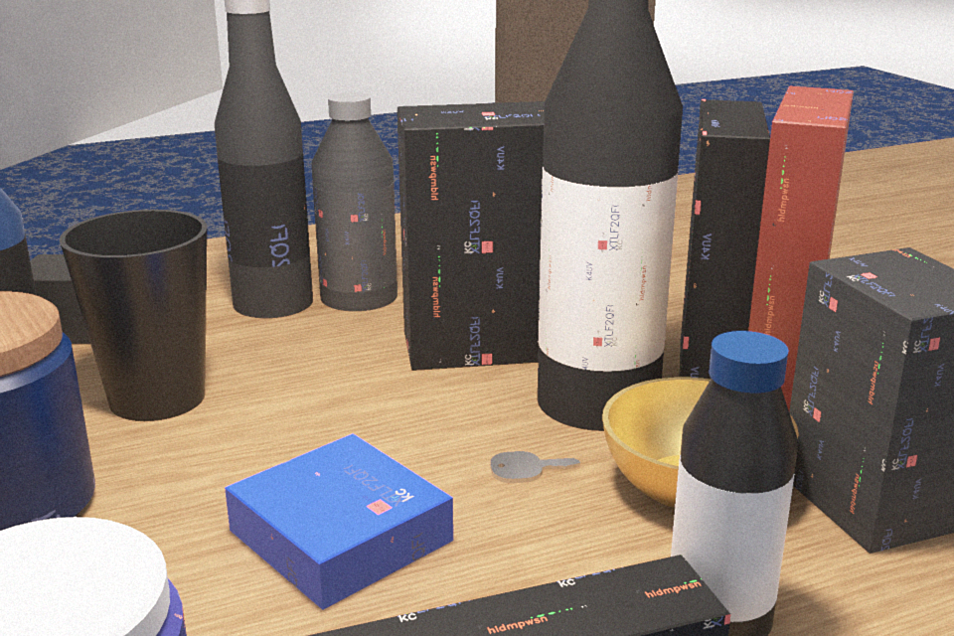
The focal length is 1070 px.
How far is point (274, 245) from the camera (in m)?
0.76
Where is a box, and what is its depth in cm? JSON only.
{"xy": [722, 227], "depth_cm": 61.7}
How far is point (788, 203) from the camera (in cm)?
57.1
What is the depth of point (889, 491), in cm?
51.3
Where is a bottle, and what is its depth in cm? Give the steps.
Position in the image: (738, 479)
Edge pixels: (678, 475), (791, 490)
Size in pixels = sqrt((791 - 678)^2 + (490 - 475)^2) = 114 px
Real size: about 4.6 cm
Depth = focal length * real size / size in pixels = 1070 * 4.6 / 114 = 43.2 cm
